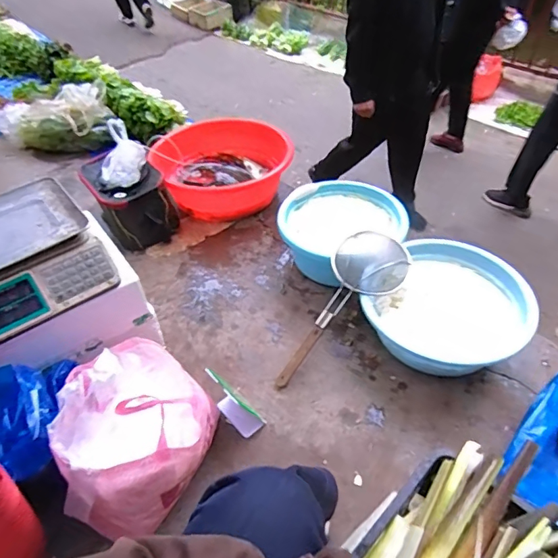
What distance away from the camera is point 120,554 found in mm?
293

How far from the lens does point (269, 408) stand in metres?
1.012

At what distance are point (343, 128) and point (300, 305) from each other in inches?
66.03

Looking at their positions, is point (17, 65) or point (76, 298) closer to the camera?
point (76, 298)

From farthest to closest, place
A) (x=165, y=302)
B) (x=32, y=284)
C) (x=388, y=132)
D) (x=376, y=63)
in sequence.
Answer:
(x=388, y=132)
(x=376, y=63)
(x=165, y=302)
(x=32, y=284)

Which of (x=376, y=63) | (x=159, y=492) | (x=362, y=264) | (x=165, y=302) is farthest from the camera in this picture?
(x=376, y=63)

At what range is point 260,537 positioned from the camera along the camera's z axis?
0.393 metres

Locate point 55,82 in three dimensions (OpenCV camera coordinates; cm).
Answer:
(-101.1, -89.2, 205.6)

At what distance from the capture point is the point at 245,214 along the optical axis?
4.874ft

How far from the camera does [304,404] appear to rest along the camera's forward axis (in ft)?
3.339

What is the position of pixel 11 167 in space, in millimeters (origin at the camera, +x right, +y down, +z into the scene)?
(-1067, -443, 1809)

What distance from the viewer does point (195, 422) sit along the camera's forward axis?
0.754m

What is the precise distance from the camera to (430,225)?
2.450 m

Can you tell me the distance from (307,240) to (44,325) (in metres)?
0.690

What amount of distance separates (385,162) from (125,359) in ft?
5.846

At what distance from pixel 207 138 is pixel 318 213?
2.004 ft

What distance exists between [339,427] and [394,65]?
5.190ft

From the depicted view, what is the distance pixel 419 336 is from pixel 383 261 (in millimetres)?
198

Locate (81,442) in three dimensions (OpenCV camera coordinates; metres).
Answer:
(-0.323, 0.268, 0.743)

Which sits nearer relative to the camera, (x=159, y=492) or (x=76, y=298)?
(x=159, y=492)

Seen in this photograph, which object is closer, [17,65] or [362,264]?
[362,264]

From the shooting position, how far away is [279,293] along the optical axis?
1.259 meters

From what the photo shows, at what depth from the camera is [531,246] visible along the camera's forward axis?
7.486ft
